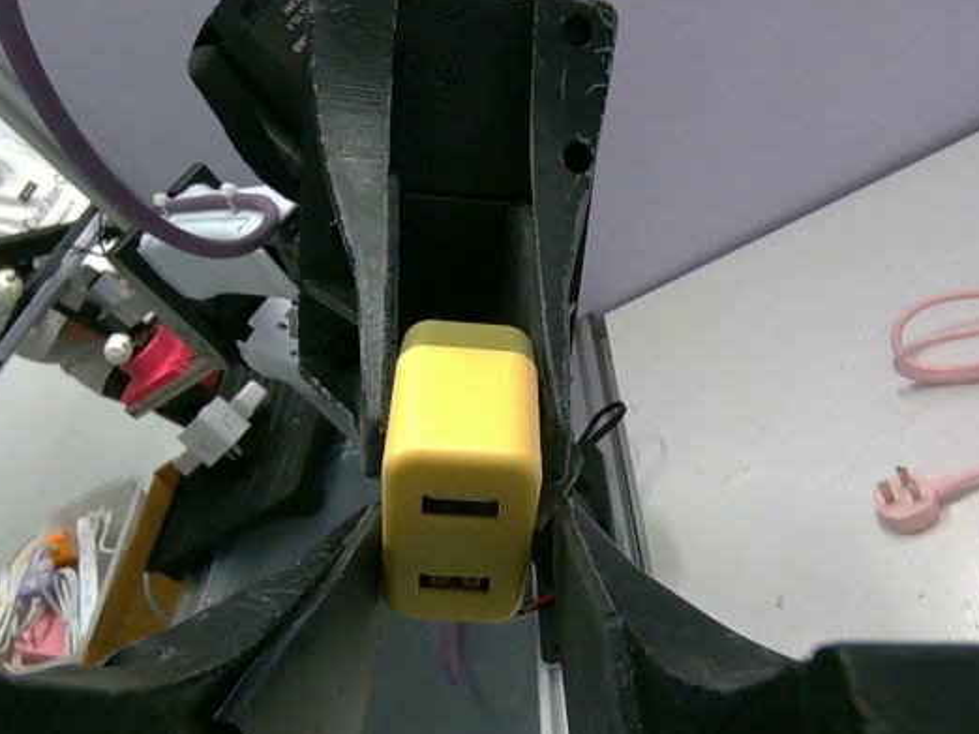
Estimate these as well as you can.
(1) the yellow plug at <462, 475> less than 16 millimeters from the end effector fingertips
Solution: No.
